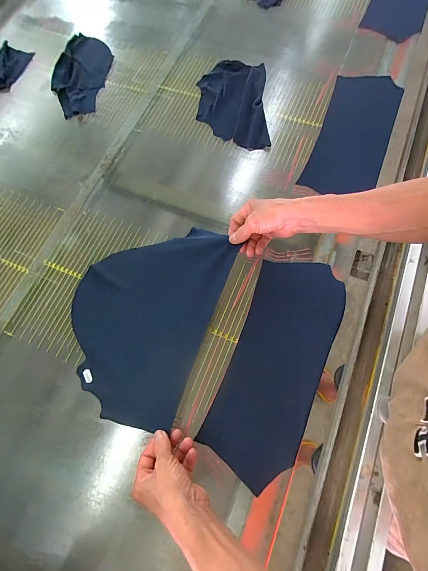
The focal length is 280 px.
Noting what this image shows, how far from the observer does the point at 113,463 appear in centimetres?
42.2

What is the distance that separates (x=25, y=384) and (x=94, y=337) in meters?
0.13

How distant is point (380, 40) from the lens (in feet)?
2.24

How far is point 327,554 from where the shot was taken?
0.37m

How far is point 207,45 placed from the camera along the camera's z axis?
28.79 inches

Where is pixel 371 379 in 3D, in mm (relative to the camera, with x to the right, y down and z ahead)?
(244, 145, 437)

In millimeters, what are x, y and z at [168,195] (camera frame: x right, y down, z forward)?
(-97, -193, 608)

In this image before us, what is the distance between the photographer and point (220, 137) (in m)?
0.62

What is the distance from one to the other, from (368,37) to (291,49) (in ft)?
0.60

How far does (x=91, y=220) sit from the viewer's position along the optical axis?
1.850ft

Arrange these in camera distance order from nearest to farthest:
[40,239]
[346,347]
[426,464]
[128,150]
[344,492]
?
[426,464] → [344,492] → [40,239] → [128,150] → [346,347]

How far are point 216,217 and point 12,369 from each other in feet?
1.52

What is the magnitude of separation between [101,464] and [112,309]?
0.24 meters

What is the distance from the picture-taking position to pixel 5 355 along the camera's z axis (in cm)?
48.7

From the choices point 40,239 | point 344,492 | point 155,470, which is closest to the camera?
point 155,470

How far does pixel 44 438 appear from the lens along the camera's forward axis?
0.44 m

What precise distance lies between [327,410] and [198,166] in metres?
0.99

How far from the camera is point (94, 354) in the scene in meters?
0.48

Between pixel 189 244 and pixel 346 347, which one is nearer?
pixel 189 244

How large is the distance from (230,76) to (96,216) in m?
0.46

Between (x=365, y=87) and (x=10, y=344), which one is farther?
(x=365, y=87)

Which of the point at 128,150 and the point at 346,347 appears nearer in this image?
the point at 128,150

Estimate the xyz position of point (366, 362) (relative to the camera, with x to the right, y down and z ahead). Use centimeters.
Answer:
(24.1, 12.1, 44.7)
